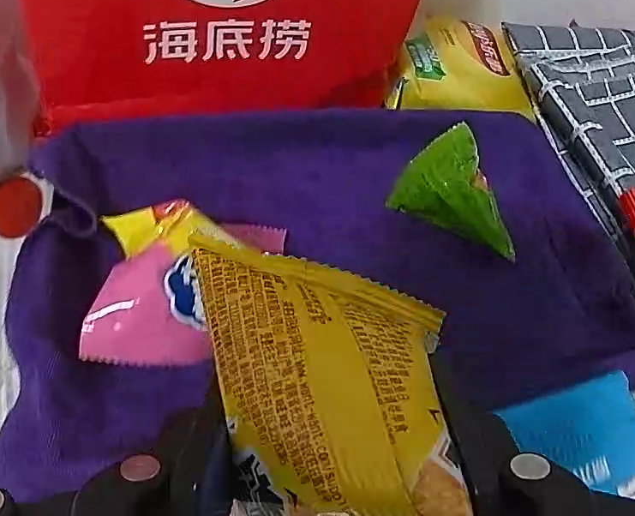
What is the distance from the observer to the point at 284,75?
304mm

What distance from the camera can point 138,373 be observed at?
24.8cm

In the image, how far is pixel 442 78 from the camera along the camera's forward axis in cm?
36.6

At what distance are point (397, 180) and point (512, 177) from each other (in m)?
0.093

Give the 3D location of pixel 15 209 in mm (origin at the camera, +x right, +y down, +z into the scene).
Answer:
(-190, -28, 292)

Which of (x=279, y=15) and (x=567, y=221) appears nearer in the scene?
(x=279, y=15)

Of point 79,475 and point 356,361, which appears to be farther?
point 79,475

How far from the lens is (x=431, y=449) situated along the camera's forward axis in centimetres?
8.5

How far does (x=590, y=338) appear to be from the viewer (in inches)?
11.69

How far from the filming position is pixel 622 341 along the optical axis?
0.921ft

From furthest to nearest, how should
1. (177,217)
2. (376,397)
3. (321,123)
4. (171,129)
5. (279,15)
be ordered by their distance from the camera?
(321,123)
(171,129)
(279,15)
(177,217)
(376,397)

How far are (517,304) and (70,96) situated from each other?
0.974 feet

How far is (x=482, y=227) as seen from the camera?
315mm

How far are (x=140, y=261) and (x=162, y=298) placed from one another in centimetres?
1.9

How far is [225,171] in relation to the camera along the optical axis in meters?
0.327

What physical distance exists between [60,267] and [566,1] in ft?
1.699

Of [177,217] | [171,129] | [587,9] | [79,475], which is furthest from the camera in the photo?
[587,9]

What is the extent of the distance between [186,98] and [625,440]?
30.4 cm

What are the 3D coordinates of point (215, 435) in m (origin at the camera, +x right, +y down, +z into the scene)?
(-0.018, 0.031, 0.086)

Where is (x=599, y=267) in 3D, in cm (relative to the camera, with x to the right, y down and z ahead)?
(17.9, 0.8, 30.3)

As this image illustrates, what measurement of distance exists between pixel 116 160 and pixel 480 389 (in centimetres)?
25.2

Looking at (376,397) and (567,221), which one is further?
(567,221)

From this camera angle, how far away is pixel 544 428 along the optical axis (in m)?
0.207
